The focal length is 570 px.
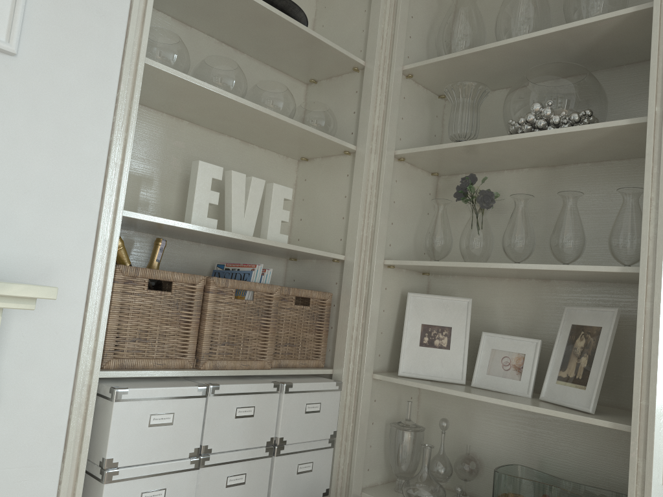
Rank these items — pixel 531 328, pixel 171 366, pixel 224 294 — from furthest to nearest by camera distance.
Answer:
1. pixel 531 328
2. pixel 224 294
3. pixel 171 366

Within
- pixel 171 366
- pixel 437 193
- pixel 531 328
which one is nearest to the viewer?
pixel 171 366

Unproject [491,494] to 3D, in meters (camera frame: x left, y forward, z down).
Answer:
(-0.56, 2.02, 0.87)

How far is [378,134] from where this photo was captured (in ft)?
6.96

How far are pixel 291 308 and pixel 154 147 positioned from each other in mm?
703

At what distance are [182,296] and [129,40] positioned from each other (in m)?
0.69

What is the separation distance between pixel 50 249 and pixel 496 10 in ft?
6.23

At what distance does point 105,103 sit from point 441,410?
5.25ft

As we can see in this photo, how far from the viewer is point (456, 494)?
2092 mm

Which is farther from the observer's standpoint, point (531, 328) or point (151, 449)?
point (531, 328)

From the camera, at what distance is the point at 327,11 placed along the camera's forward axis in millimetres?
2376

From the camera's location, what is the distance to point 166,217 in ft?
6.32

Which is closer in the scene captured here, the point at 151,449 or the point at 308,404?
the point at 151,449

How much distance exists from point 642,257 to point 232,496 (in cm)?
128

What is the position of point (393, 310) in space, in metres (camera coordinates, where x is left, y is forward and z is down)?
(-0.24, 2.16, 0.24)

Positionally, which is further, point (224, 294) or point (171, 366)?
point (224, 294)

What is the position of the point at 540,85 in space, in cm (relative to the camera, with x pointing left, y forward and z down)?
(-65, 177, -50)

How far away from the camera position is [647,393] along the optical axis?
1408mm

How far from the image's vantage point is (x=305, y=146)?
84.1 inches

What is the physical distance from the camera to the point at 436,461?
205cm

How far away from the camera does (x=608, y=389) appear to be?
71.5 inches

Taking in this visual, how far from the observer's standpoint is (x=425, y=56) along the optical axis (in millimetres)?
2297

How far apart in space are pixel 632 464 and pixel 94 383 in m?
1.31
